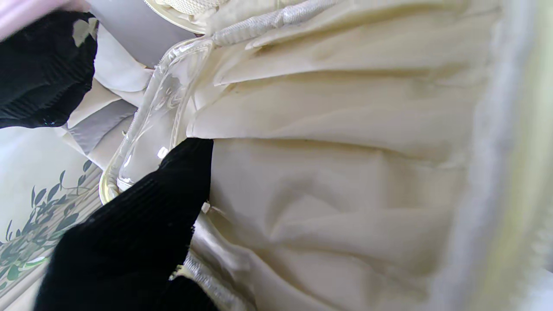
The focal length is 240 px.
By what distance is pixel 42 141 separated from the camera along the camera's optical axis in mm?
710

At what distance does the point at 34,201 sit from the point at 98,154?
181 millimetres

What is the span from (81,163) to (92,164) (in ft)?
0.120

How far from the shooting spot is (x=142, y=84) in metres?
0.778

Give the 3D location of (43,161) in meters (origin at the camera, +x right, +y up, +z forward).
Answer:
(-0.646, 0.012, 0.665)

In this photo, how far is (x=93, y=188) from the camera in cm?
58.2

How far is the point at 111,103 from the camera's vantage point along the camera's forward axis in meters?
0.747

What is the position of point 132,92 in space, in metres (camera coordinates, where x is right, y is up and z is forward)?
(-0.450, 0.239, 0.768)

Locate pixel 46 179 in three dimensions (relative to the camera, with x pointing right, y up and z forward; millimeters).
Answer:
(-600, -36, 625)

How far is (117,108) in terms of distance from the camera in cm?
72.6

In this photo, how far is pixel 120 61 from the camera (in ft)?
2.496

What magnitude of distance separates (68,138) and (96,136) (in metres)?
0.112

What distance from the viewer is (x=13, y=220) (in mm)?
559

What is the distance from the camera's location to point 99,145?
65.2 cm

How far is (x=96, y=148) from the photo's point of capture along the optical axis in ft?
2.129
